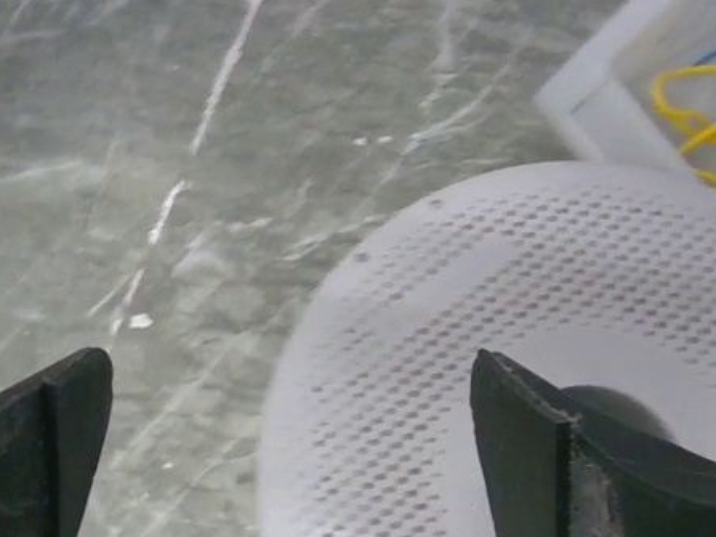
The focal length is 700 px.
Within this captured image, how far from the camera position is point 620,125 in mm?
261

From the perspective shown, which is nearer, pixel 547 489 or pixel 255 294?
pixel 547 489

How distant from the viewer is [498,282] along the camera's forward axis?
22.2 centimetres

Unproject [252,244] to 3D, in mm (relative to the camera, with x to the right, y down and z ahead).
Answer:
(-46, -10, 295)

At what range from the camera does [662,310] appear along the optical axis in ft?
0.719

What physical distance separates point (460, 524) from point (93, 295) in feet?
0.587

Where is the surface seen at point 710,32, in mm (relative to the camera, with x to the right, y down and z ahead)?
(142, -95, 291)

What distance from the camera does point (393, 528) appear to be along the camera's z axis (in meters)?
0.204

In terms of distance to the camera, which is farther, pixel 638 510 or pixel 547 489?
pixel 547 489

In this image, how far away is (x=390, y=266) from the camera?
22.4 cm

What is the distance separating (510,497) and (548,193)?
0.425 ft

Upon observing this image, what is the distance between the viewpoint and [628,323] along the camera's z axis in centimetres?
21.8

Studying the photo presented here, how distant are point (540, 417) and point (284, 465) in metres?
0.121

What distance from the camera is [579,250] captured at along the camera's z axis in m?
0.224

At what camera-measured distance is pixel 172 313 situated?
28.8 cm

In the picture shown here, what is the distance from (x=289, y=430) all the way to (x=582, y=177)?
124 mm

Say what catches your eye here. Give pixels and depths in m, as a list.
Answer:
- white perforated spool (619, 382): 0.215 m
- white bin (651, 60): 0.271 m

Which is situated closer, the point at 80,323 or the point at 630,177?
the point at 630,177
